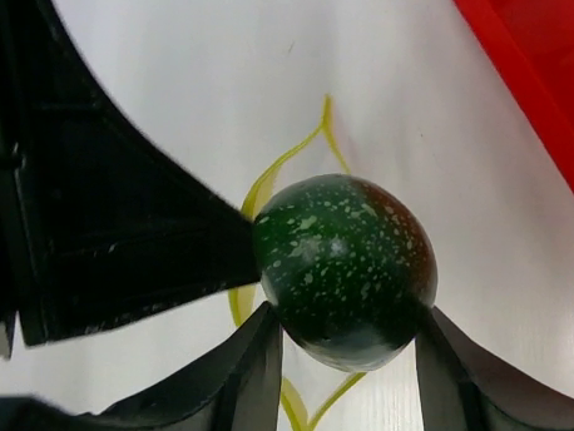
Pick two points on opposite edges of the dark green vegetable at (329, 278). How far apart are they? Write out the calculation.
Real span ≈ 4.3 cm
Endpoints: (275, 309), (421, 228)
Span in the image = √((421 − 275)² + (309 − 228)²) = 167 px
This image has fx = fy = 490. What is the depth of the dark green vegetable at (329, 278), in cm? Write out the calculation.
Depth = focal length × real span / span in the image = 490 × 4.3 / 167 = 12.6 cm
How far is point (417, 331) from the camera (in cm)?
13.4
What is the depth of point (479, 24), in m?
0.22
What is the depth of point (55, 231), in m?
0.13
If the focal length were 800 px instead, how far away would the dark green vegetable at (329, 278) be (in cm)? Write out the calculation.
Depth = focal length × real span / span in the image = 800 × 4.3 / 167 = 20.6 cm
